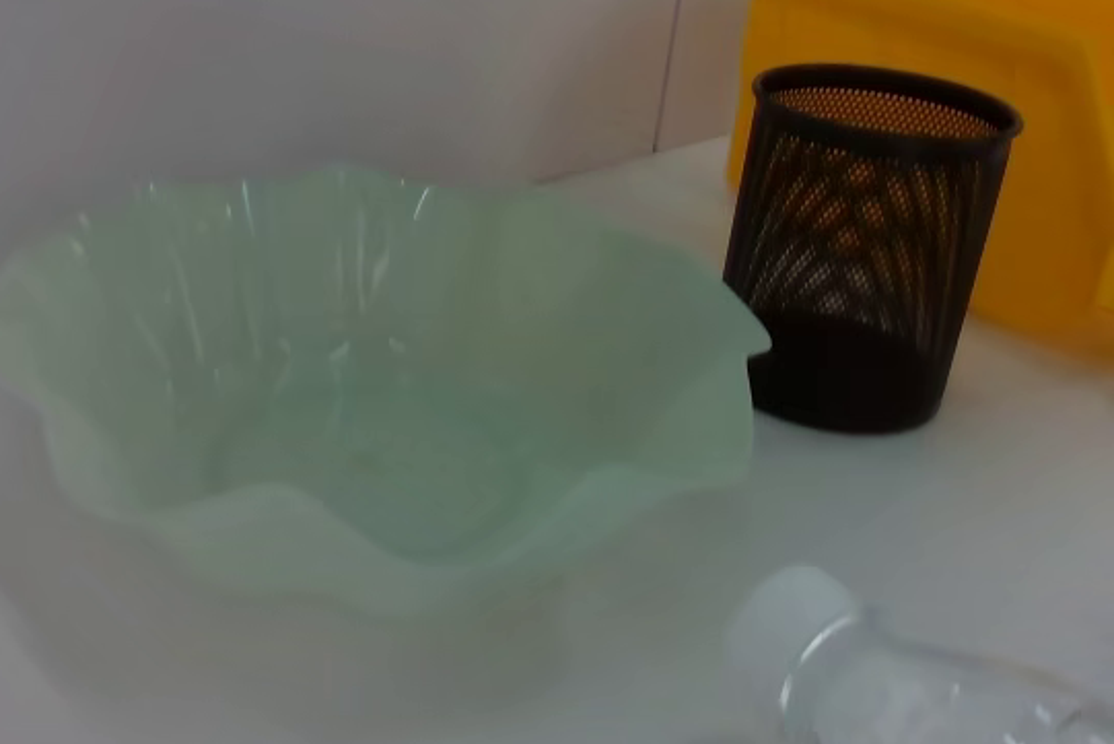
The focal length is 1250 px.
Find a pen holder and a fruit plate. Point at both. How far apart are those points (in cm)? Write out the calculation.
Pen holder: at (865, 258), depth: about 38.8 cm
Fruit plate: at (371, 392), depth: about 41.0 cm
Offset in the image plane: about 15.9 cm
Depth offset = 41.0 - 38.8 = 2.2 cm
Total distance = sqrt(offset in the image plane^2 + depth offset^2) = sqrt(15.9^2 + 2.2^2) = 16.1 cm
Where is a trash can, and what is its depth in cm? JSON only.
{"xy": [950, 36], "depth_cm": 48.0}
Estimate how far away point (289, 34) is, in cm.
46.9
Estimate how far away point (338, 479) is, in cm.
36.5
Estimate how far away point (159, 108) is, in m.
0.443
